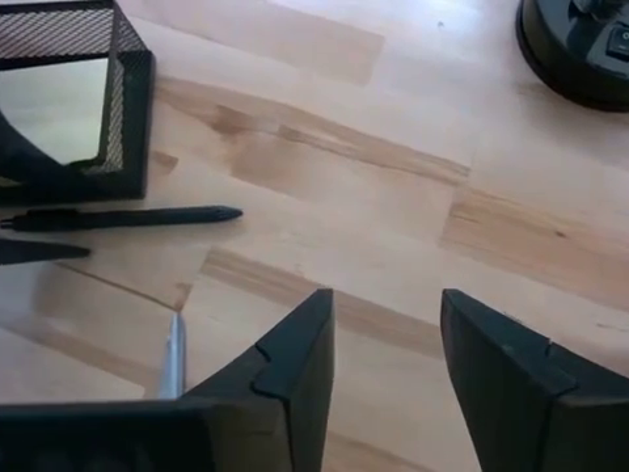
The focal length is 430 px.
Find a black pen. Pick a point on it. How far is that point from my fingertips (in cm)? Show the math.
Where the fingertips would meet: pixel (398, 309), depth ≈ 10.9 cm
Black pen: pixel (39, 220), depth ≈ 25.7 cm
Ahead = object depth − fingertip depth = 25.7 − 10.9 = 14.8 cm
Right of the fingertips ≈ -20.4 cm
Down from the fingertips ≈ -2.8 cm
Straight-line distance = √(ahead² + right² + down²) = √(14.8² + (-20.4)² + (-2.8)²) = 25.4 cm
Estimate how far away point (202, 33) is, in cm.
29.8
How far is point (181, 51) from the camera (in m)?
0.29
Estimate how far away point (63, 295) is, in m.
0.25
